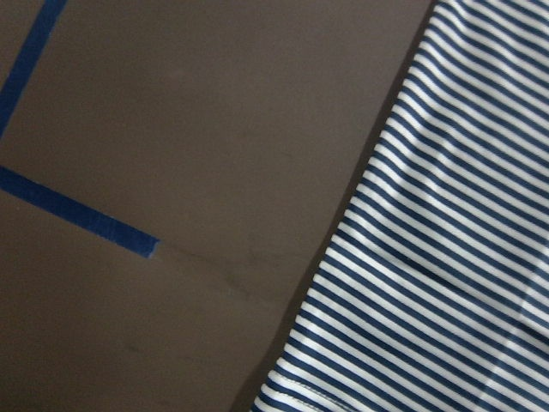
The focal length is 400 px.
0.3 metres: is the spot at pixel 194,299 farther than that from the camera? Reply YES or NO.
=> NO
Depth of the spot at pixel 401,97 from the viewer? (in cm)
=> About 19.1 centimetres
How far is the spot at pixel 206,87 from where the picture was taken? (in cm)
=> About 19.3 centimetres
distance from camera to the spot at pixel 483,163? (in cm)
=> About 19.3 centimetres
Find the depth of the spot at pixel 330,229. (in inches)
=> About 7.5 inches
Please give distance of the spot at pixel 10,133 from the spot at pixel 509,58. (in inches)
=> About 9.8 inches
